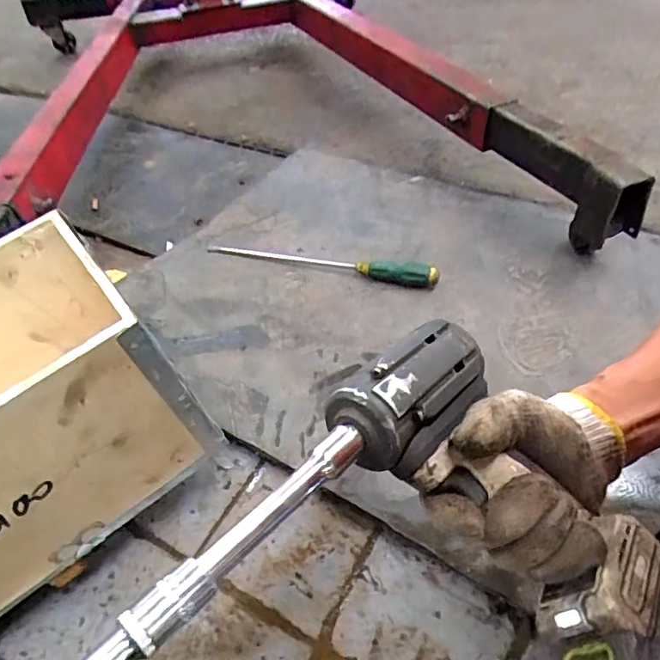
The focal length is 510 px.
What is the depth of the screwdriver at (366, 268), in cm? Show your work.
Opposite edges: (209, 246), (439, 278)
Physical size across the line of sight ≈ 36.5 cm
Size in the image = √((439 − 209)² + (278 − 246)²) = 232 px
Depth = focal length × physical size ÷ size in the image = 510 × 36.5 ÷ 232 = 80.2 cm
